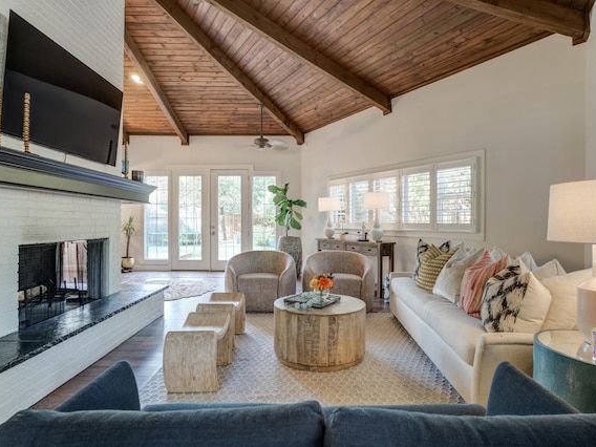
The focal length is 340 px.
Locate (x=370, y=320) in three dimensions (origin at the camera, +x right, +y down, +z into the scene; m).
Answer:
(0.85, 1.13, 3.92)

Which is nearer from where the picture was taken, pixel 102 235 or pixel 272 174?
pixel 102 235

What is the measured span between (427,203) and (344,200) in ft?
5.98

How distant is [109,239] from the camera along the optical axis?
3.55 metres

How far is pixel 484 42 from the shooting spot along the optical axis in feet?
12.0

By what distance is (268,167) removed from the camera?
757 centimetres

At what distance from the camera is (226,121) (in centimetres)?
711

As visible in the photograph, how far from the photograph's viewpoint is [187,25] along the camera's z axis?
4.69m

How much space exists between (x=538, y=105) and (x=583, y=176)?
0.87 m

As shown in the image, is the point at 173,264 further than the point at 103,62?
Yes

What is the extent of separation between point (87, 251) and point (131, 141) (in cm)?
497

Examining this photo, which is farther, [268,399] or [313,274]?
[313,274]

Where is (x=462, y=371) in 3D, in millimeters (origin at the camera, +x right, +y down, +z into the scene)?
(1029, 930, 2089)

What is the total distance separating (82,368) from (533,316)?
3206mm

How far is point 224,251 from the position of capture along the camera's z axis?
24.9ft

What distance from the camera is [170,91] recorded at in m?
6.31

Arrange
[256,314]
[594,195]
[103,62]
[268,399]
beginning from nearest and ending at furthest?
[594,195] < [268,399] < [103,62] < [256,314]

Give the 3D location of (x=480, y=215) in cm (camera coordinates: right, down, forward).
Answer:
(219, -9, 401)

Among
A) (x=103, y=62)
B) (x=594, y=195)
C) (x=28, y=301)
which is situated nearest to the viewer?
(x=594, y=195)

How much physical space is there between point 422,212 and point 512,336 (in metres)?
3.08

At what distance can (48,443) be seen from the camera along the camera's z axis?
2.20 feet

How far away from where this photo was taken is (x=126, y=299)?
11.3 feet

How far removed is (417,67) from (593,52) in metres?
1.87
